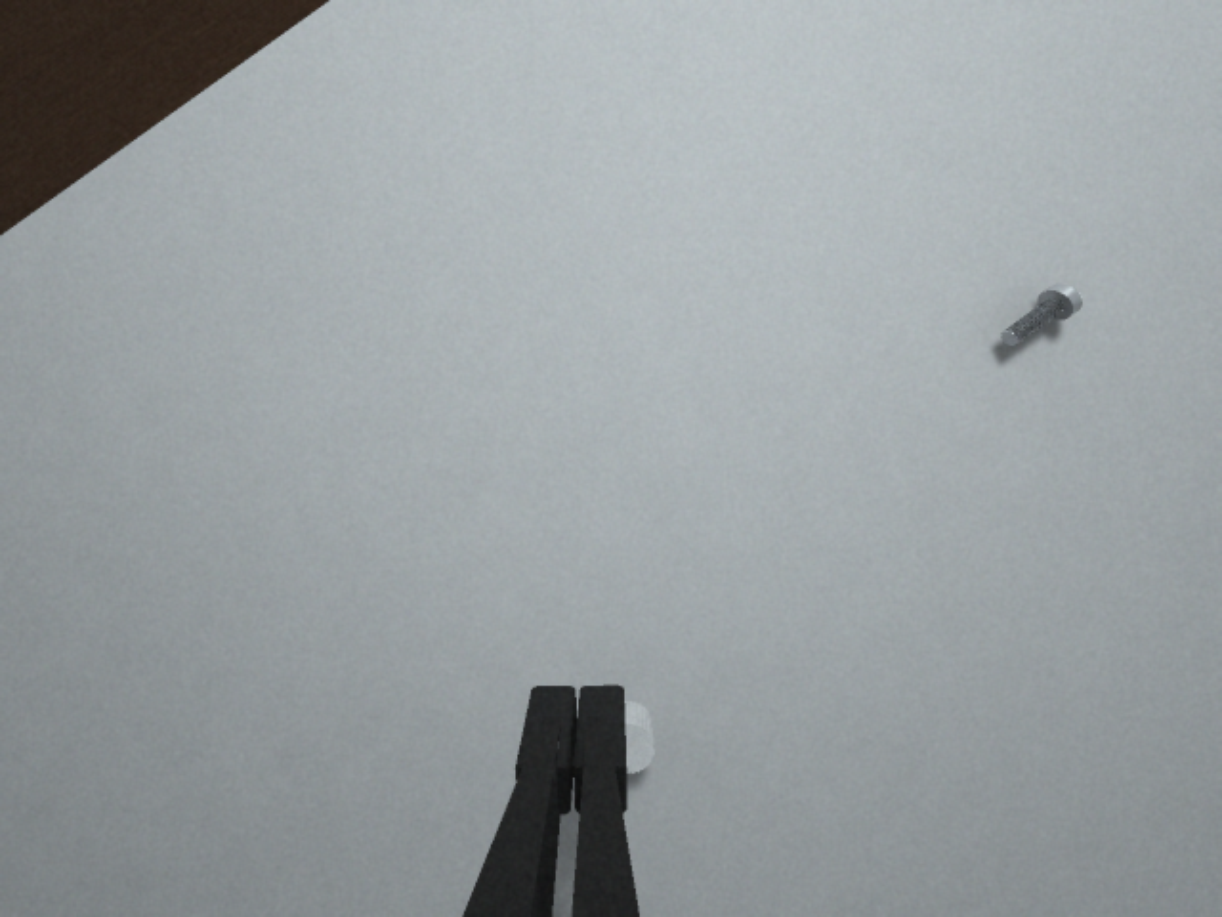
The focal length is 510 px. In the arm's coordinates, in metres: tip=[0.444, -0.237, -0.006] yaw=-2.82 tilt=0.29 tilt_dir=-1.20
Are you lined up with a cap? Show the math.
Cap: at (638, 736)
Spot straight below the gripper: (591, 633)
Error right in the image: about 0.016 m
Error up in the image: about -0.028 m
Image right, in the arm's axes = (cos(yaw), sin(yaw)) = (cos(-2.82), sin(-2.82)) = (-0.949, -0.316)
Image up, in the arm's axes = (-sin(yaw), cos(yaw)) = (0.316, -0.949)
Move = error right * image right + error up * image up = 0.016 * (-0.949, -0.316) + (-0.028) * (0.316, -0.949) = (-0.024, 0.022) m
Goal = tip + move = (0.444, -0.237) + (-0.024, 0.022) = (0.420, -0.215) m
Length of the move = sqrt((-0.024)^2 + 0.022^2) = 0.033 m
Lined up (within 0.02 m)? 0.033 >= 0.02, so no
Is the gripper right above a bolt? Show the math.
Bolt: at (1047, 308)
Spot straight below the gripper: (591, 633)
Error right in the image: about 0.149 m
Error up in the image: about 0.106 m
Image right, in the arm's axes = (cos(yaw), sin(yaw)) = (cos(-2.82), sin(-2.82)) = (-0.949, -0.316)
Image up, in the arm's axes = (-sin(yaw), cos(yaw)) = (0.316, -0.949)
Move = error right * image right + error up * image up = 0.149 * (-0.949, -0.316) + 0.106 * (0.316, -0.949) = (-0.108, -0.148) m
Goal = tip + move = (0.444, -0.237) + (-0.108, -0.148) = (0.336, -0.385) m
Length of the move = sqrt((-0.108)^2 + (-0.148)^2) = 0.183 m
Lined up (within 0.02 m)? 0.183 >= 0.02, so no
